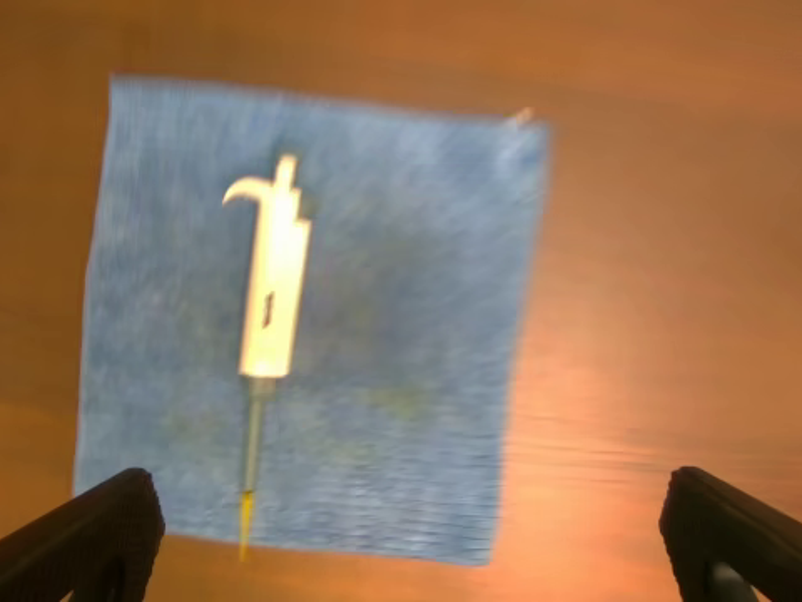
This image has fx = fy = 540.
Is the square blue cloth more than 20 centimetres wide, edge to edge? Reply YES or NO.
YES
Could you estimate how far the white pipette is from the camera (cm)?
About 34.1 centimetres.
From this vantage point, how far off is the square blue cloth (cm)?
It's roughly 36.5 centimetres from the lens.
